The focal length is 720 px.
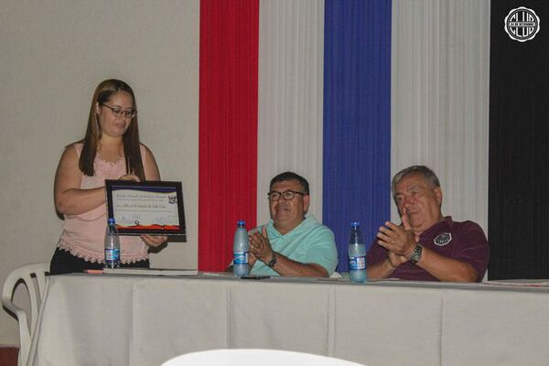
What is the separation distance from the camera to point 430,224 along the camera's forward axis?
10.9 feet

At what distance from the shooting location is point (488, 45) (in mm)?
4430

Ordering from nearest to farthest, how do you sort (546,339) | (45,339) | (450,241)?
(546,339), (45,339), (450,241)

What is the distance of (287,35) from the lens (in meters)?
4.70

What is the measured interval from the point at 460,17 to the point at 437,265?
212 centimetres

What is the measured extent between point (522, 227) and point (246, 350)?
3.61 m

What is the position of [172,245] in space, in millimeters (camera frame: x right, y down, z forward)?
(-687, 422, 4840)

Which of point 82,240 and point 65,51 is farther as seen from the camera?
point 65,51

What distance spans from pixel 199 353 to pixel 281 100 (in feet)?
12.2

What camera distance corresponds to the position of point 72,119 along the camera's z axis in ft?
16.3

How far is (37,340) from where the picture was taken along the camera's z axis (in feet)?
8.87

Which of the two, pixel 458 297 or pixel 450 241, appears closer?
pixel 458 297

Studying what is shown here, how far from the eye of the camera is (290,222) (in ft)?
12.1

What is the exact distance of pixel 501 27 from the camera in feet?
14.4

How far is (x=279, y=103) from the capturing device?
469 cm

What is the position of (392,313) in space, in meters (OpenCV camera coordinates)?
(0.39, 0.43, 2.39)

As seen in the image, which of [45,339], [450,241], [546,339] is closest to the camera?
[546,339]

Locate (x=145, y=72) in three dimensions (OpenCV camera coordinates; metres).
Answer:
(-0.89, -0.75, 4.91)

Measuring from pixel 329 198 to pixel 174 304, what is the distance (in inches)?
82.9

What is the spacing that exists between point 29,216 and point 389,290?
10.9ft

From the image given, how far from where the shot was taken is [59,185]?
11.4 ft

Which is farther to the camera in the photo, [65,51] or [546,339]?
[65,51]

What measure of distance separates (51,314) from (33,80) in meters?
2.73
